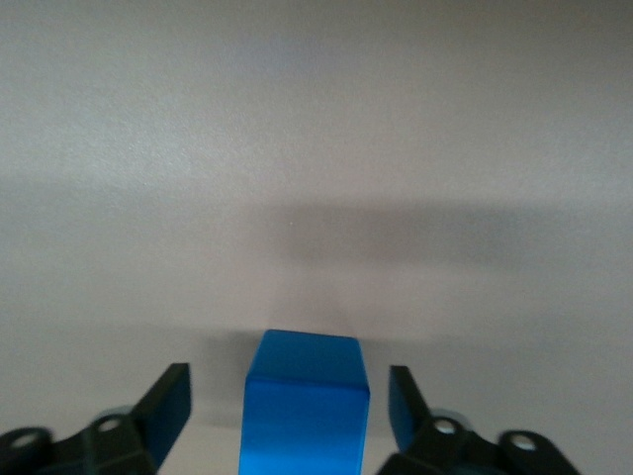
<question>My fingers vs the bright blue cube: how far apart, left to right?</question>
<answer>Right by 5 millimetres.</answer>
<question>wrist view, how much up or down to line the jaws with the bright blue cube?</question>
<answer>Down by 6 millimetres.</answer>
